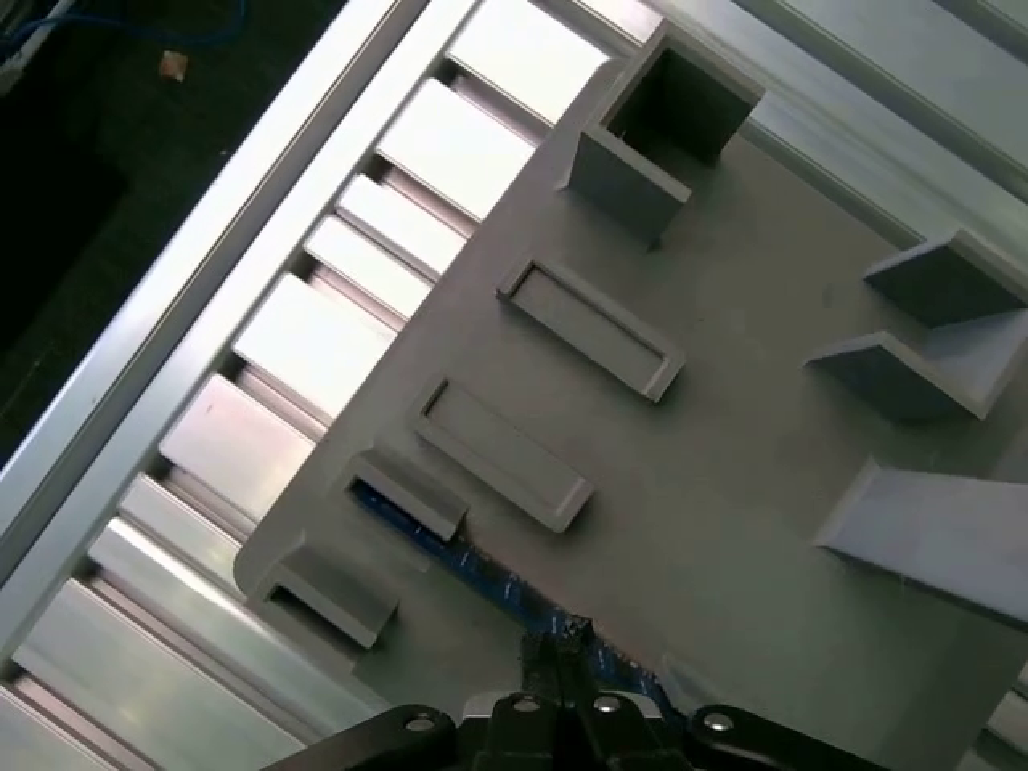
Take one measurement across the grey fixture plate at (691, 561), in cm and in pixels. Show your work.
True size ≈ 21.6 cm
Edges: (420, 309), (983, 723)
Size in pixels = √((983 - 420)² + (723 - 309)²) = 699 px
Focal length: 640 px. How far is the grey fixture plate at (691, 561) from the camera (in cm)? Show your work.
Depth = focal length × true size / size in pixels = 640 × 21.6 / 699 = 19.8 cm
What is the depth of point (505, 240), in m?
0.20
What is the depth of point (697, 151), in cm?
19.6
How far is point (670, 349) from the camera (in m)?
0.18
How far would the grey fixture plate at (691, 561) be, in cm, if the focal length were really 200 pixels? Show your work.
Depth = focal length × true size / size in pixels = 200 × 21.6 / 699 = 6.2 cm
